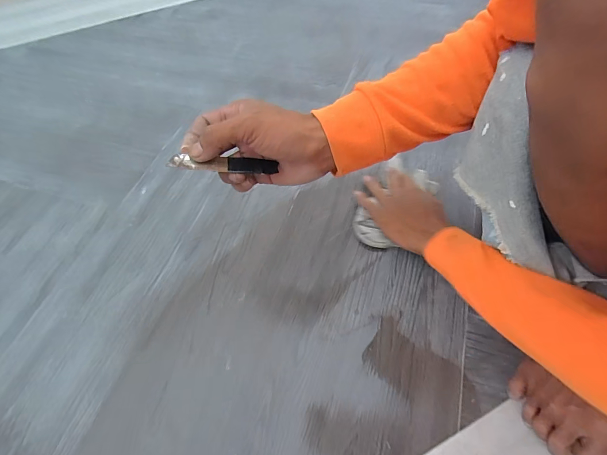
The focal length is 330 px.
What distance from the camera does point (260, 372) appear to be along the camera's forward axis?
17.76 inches

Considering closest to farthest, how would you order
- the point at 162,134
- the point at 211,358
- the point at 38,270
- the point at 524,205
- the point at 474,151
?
the point at 524,205 < the point at 474,151 < the point at 211,358 < the point at 38,270 < the point at 162,134

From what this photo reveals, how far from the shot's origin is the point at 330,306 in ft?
1.64

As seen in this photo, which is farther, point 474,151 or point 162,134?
point 162,134

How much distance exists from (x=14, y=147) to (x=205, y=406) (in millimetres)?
721

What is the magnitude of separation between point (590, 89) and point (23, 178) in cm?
88.3

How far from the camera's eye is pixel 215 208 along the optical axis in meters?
0.60

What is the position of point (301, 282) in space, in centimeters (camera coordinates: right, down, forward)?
(-0.3, 8.9, 52.9)

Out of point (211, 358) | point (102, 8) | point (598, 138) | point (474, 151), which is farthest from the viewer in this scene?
point (102, 8)

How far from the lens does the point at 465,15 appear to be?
0.99 metres

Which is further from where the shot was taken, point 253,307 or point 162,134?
point 162,134

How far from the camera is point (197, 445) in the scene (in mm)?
410

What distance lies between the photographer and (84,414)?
0.43 metres

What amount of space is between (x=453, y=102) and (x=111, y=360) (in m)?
0.54

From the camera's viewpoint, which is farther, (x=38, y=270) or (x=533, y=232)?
(x=38, y=270)

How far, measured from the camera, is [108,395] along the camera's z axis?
17.35 inches

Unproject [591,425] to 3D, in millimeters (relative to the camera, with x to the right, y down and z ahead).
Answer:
(316, 217, 364)

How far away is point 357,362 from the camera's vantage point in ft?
1.49

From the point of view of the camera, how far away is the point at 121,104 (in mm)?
794

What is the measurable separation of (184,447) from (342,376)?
216 millimetres

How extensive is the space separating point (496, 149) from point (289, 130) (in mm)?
204

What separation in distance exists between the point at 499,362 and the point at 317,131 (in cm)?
39.2

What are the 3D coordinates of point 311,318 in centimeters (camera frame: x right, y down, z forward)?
(1.1, 13.5, 49.0)
